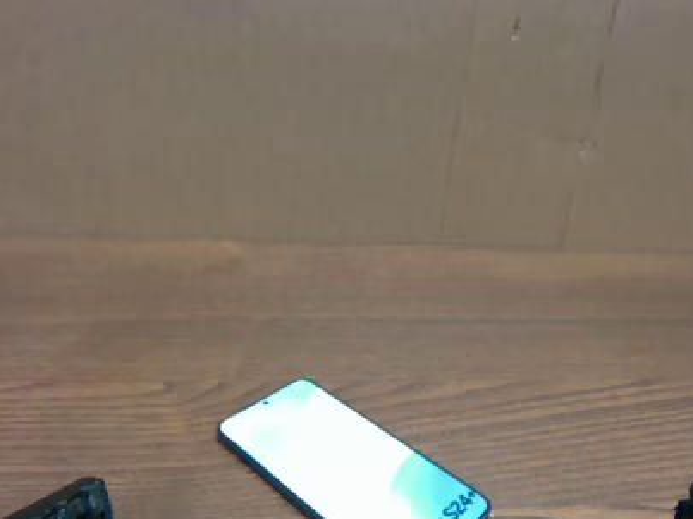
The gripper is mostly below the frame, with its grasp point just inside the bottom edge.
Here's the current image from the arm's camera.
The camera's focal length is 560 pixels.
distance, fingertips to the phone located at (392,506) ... 21.4cm
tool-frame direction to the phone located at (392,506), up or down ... down
